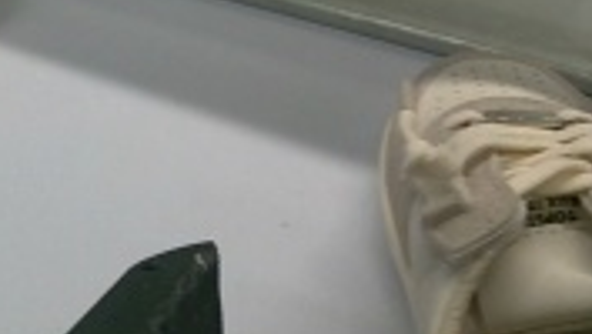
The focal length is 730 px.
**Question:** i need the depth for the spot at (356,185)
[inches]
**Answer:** Roughly 9.4 in

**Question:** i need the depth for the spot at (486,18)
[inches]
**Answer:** Roughly 11.4 in

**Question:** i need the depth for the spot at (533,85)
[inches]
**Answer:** Roughly 8.0 in

